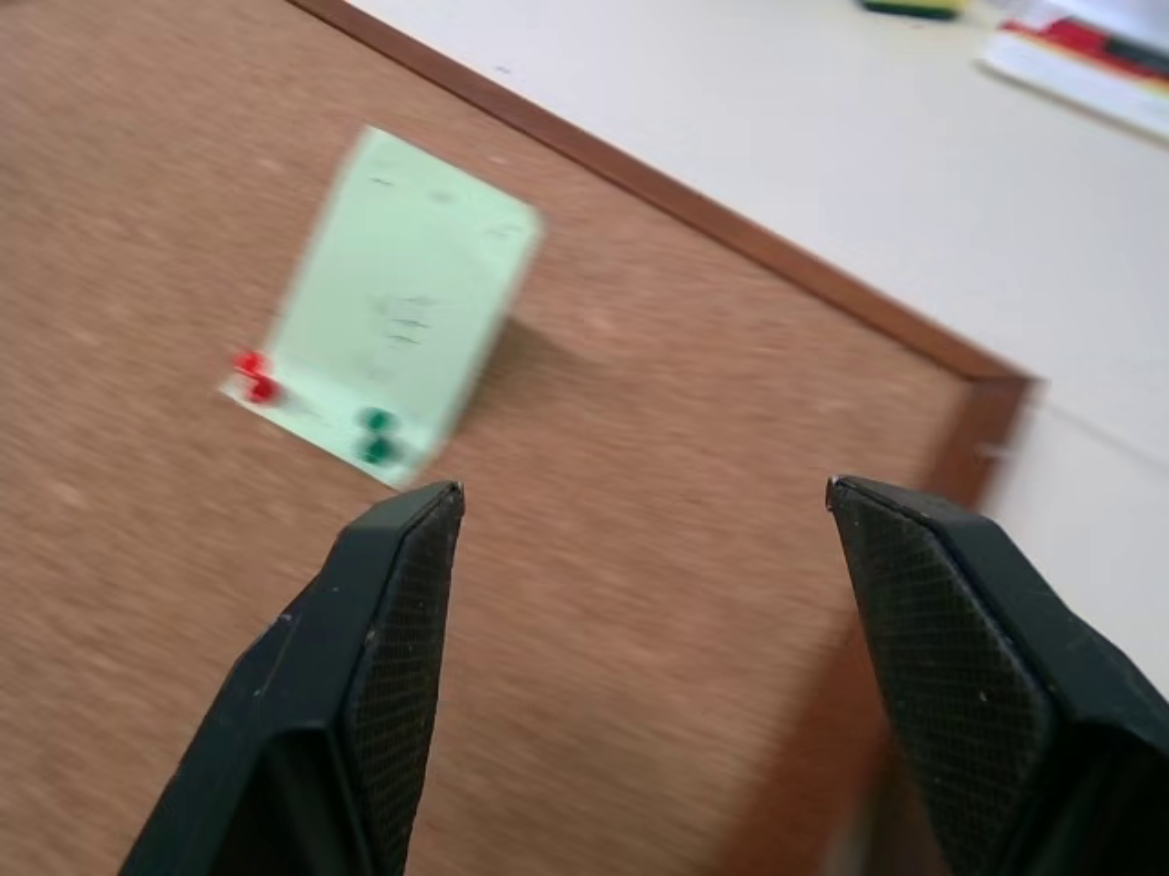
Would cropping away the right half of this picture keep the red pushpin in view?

yes

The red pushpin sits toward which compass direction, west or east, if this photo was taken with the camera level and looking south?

east

